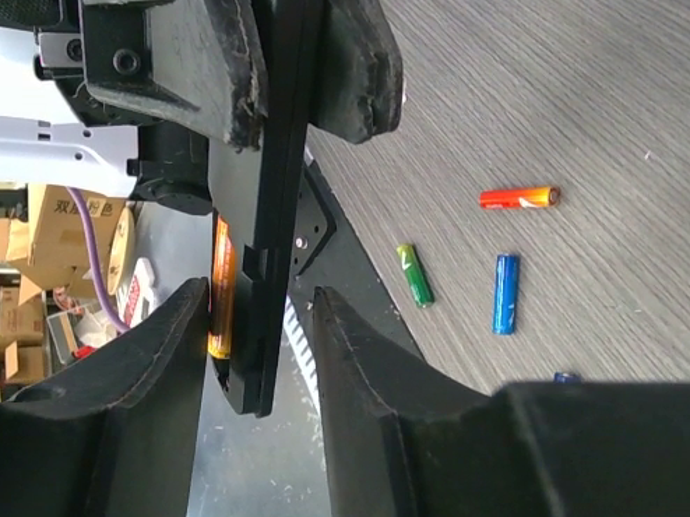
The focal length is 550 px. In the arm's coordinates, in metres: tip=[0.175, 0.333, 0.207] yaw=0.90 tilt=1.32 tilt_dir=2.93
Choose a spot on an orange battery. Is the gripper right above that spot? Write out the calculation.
Orange battery: pixel (222, 291)
Where the gripper would land: (633, 302)
Offset right in the image ≈ 0.010 m (as if seen from straight overhead; perspective puts the point's pixel left of the landing spot)
Offset up in the image ≈ -0.002 m
Image right, in the arm's axes = (cos(yaw), sin(yaw)) = (cos(0.90), sin(0.90)) = (0.622, 0.783)
Image up, in the arm's axes = (-sin(yaw), cos(yaw)) = (-0.783, 0.622)
Move = offset right × image right + offset up × image up = 0.010 × (0.622, 0.783) + (-0.002) × (-0.783, 0.622) = (0.008, 0.007) m
Goal = tip + move = (0.175, 0.333) + (0.008, 0.007) = (0.183, 0.340) m
Distance to move = √(0.008² + 0.007²) = 0.011 m
Lined up (within 0.02 m)? 0.011 < 0.02, so yes
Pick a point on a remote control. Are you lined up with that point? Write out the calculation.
Remote control: pixel (281, 140)
Where the gripper would land: (633, 302)
Offset right in the image ≈ 0.052 m (as if seen from straight overhead; perspective puts the point's pixel left of the landing spot)
Offset up in the image ≈ 0.022 m
Image right, in the arm's axes = (cos(yaw), sin(yaw)) = (cos(0.90), sin(0.90)) = (0.622, 0.783)
Image up, in the arm's axes = (-sin(yaw), cos(yaw)) = (-0.783, 0.622)
Move = offset right × image right + offset up × image up = 0.052 × (0.622, 0.783) + 0.022 × (-0.783, 0.622) = (0.015, 0.054) m
Goal = tip + move = (0.175, 0.333) + (0.015, 0.054) = (0.190, 0.387) m
Distance to move = √(0.015² + 0.054²) = 0.056 m
Lined up (within 0.02 m)? 0.056 ≥ 0.02, so no
